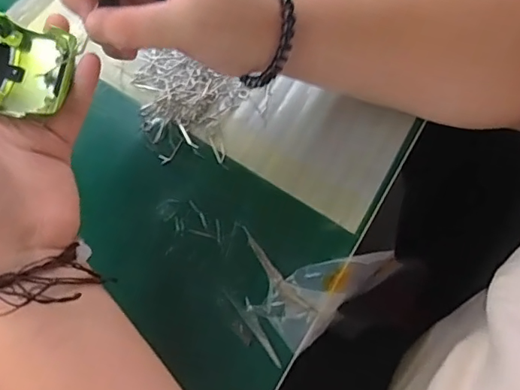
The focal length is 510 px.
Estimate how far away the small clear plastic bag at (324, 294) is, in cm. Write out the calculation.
Edge pixels: (259, 264), (398, 264)
True size ≈ 9.6 cm
Size in the image = 398 - 259 = 139 px
Distance from the camera = focal length * true size / size in the image = 510 * 9.6 / 139 = 35.2 cm
